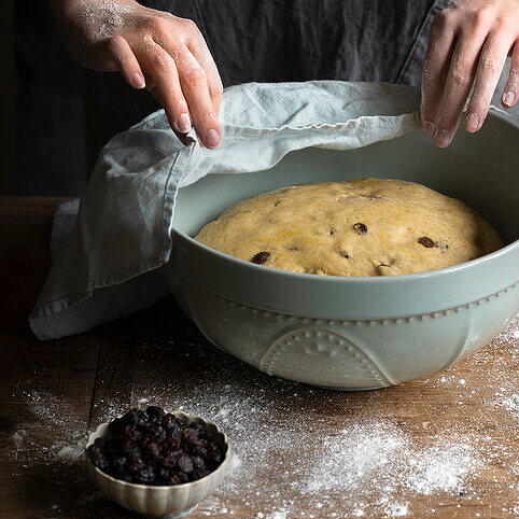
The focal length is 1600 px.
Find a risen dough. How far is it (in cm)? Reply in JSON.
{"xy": [351, 229], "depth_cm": 114.2}
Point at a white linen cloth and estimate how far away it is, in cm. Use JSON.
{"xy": [157, 166], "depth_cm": 112.1}
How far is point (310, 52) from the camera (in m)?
1.476
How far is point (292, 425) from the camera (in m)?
1.104
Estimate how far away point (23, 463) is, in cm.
106.8
